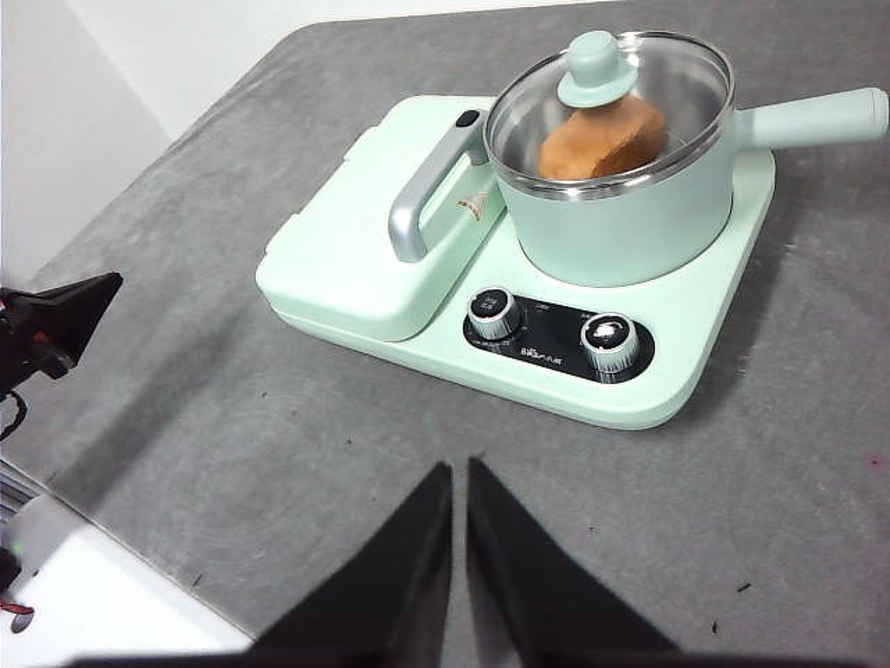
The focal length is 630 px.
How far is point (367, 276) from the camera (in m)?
0.463
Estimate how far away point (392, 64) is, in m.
0.867
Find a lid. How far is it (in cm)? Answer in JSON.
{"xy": [682, 75], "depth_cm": 40.8}
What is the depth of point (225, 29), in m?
1.213
